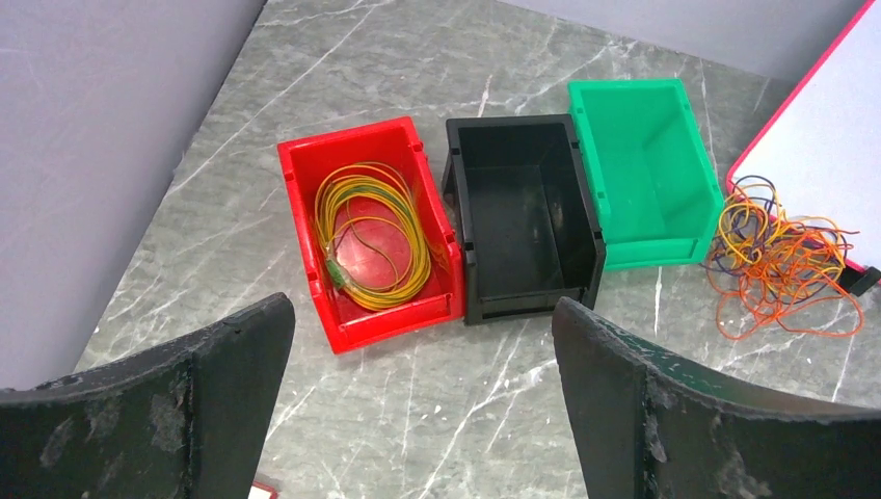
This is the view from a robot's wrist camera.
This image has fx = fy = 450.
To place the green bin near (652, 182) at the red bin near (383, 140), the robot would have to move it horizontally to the left in the image.
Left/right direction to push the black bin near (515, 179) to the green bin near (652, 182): right.
